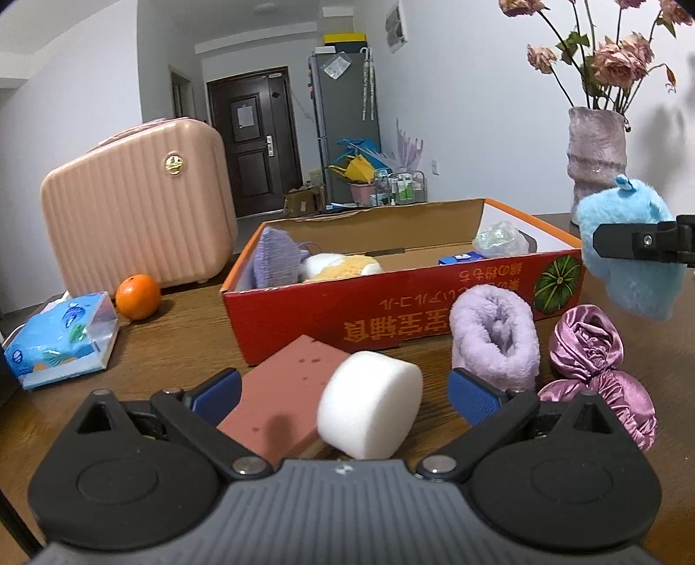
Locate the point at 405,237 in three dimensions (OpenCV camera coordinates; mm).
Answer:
(84, -75, 453)

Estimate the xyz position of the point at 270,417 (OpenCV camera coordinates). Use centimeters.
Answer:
(-4.2, 7.0, 16.7)

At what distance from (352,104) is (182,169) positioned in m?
2.696

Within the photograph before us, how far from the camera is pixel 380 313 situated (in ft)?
0.800

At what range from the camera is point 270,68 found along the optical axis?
361.9cm

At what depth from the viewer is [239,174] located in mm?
4251

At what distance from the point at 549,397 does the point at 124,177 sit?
0.497m

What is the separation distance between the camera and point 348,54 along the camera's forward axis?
2.351 m

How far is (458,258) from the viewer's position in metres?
0.348

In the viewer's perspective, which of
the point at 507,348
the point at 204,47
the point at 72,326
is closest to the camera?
the point at 507,348

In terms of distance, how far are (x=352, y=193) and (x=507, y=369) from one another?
2725mm

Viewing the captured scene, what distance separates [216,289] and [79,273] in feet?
0.775

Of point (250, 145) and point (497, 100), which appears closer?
point (497, 100)

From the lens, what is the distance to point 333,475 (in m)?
0.056

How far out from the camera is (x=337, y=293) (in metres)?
0.232

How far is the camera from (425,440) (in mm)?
177

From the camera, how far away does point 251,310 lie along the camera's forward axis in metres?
0.233

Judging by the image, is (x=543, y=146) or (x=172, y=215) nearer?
(x=172, y=215)

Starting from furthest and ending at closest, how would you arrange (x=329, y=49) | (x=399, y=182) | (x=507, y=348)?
(x=329, y=49), (x=399, y=182), (x=507, y=348)

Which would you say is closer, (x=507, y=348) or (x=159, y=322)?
(x=507, y=348)

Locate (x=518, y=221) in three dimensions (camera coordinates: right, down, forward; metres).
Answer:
(0.214, -0.087, 0.357)

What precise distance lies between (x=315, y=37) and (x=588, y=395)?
15.934ft

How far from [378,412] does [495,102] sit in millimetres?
1312
